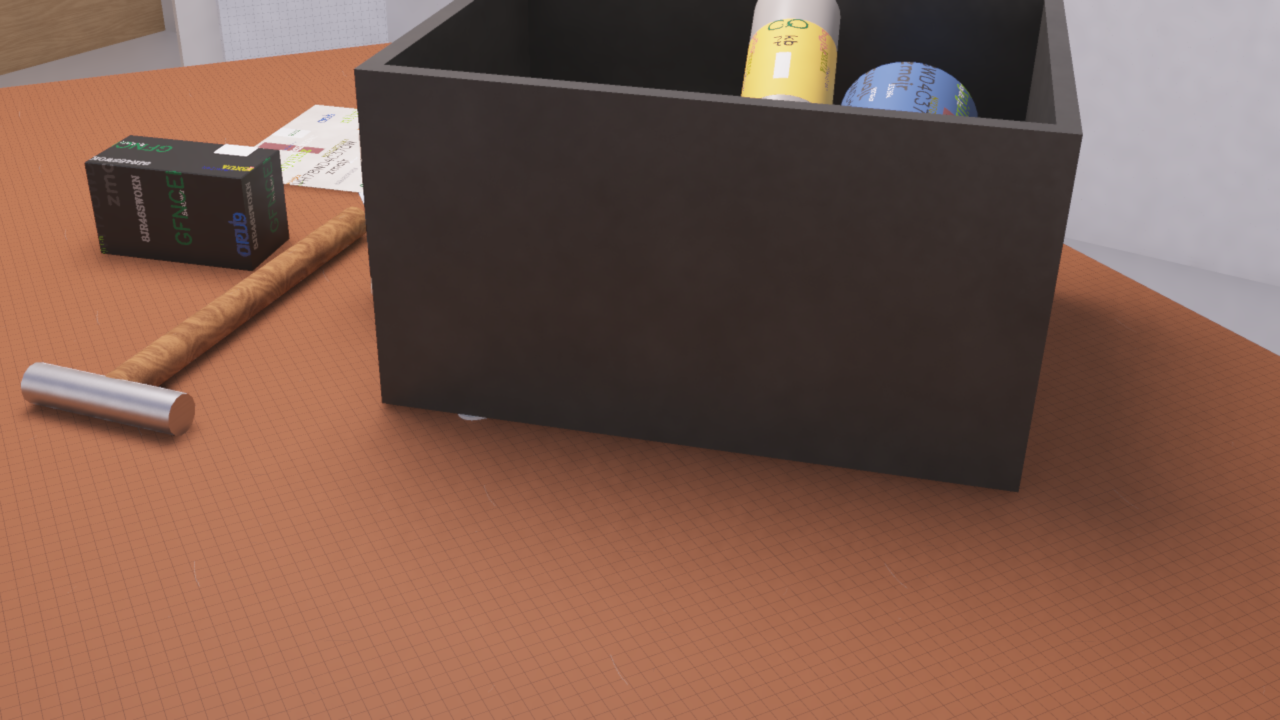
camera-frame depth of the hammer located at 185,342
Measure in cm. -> approx. 91.1 centimeters
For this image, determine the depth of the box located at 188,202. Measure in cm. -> approx. 104.2 centimeters
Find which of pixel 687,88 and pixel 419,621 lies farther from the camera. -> pixel 687,88
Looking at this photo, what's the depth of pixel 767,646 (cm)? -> approx. 68.5 centimeters
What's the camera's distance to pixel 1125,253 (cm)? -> approx. 346.2 centimeters
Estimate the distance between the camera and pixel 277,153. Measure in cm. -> approx. 107.5 centimeters
